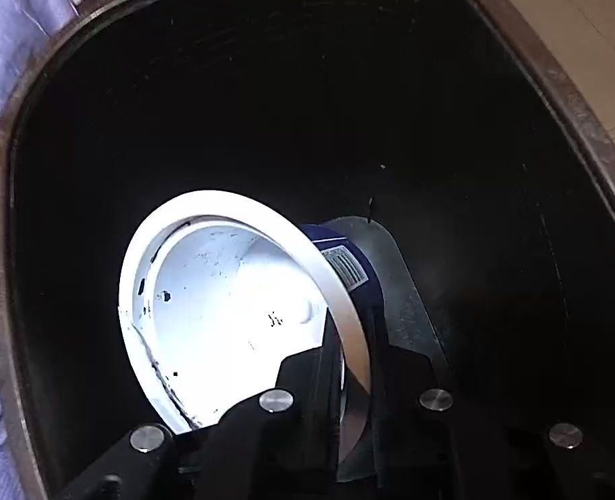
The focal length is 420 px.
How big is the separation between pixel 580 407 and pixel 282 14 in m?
0.218

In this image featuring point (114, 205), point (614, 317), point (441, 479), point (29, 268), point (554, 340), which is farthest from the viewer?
point (114, 205)

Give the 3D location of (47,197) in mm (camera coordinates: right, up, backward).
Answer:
(-111, 20, -151)

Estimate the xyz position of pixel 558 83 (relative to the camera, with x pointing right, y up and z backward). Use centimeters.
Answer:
(7.9, 5.2, -10.7)

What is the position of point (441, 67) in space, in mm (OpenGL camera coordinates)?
(57, 79, -161)

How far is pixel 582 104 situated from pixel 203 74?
0.561 feet

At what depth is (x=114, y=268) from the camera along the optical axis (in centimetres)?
20.0

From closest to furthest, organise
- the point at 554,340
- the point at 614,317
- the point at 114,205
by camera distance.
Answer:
1. the point at 614,317
2. the point at 554,340
3. the point at 114,205

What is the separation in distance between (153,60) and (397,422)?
183 millimetres

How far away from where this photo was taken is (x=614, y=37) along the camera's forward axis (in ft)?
2.411

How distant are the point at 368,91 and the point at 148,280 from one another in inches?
6.23

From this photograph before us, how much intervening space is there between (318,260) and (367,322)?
0.020 m

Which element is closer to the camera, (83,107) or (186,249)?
(186,249)

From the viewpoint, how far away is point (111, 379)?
166 mm

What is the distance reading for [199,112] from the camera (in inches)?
8.48

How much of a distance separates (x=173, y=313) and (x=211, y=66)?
0.413 feet

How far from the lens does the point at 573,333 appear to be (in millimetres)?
133

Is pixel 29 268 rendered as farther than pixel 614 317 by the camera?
Yes

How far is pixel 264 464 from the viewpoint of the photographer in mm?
66

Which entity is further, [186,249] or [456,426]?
[186,249]

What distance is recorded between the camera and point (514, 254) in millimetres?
167

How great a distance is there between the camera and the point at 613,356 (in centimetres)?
10.9

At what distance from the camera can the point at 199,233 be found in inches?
4.97
